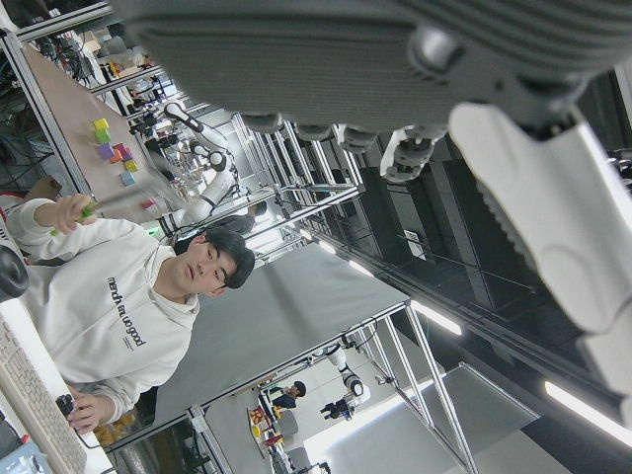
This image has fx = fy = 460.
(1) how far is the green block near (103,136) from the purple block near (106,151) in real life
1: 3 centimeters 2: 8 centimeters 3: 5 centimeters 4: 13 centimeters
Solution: 4
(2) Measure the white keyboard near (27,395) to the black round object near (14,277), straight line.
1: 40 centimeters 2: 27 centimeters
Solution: 1
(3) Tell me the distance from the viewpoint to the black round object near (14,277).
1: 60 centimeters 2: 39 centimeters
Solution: 1
